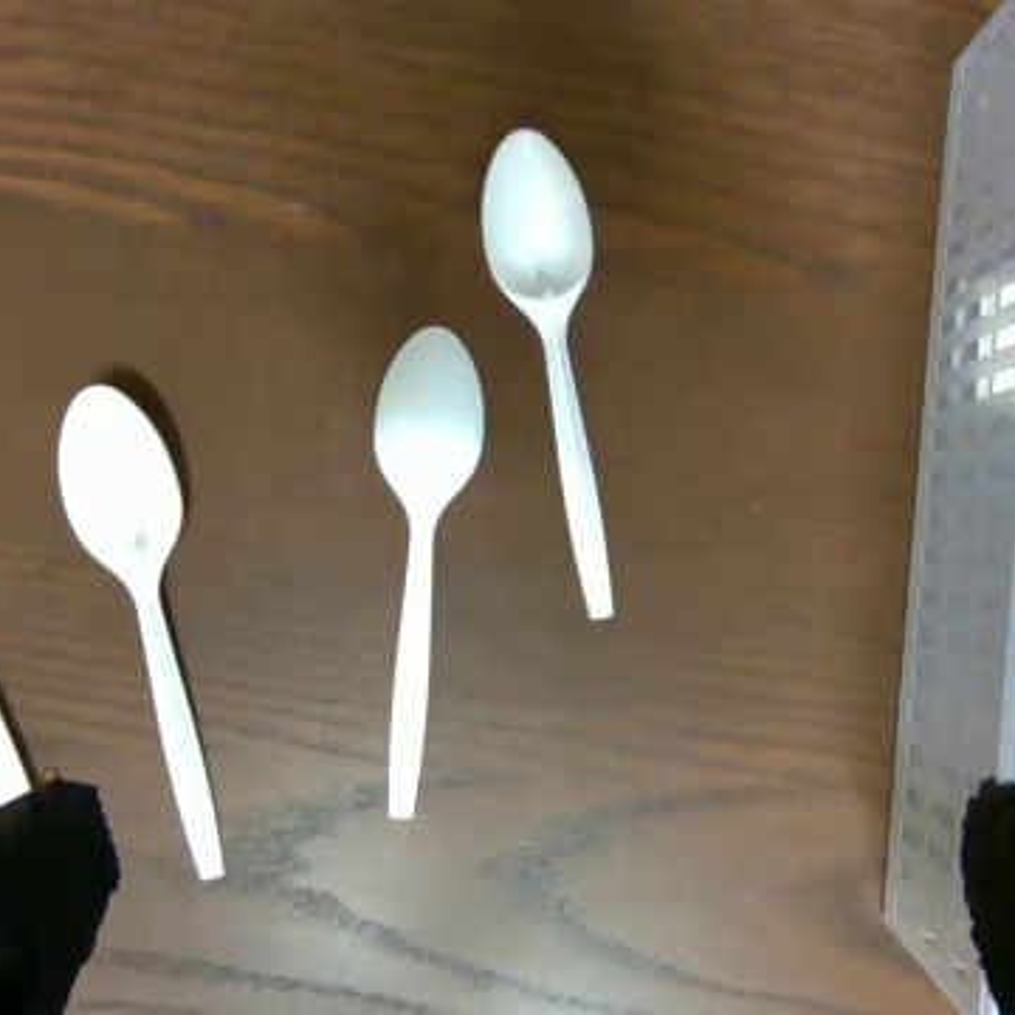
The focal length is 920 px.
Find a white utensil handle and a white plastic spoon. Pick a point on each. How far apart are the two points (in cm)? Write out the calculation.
White utensil handle: at (190, 779), depth ≈ 30.9 cm
White plastic spoon: at (427, 413), depth ≈ 31.5 cm
Difference in the image plane ≈ 14.8 cm
Depth difference = 31.5 − 30.9 = 0.6 cm
Total distance = √(difference in the image plane² + depth difference²) = √(14.8² + 0.6²) = 14.8 cm
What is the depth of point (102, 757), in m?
0.31
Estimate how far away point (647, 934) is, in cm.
31.8
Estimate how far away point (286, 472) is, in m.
0.32
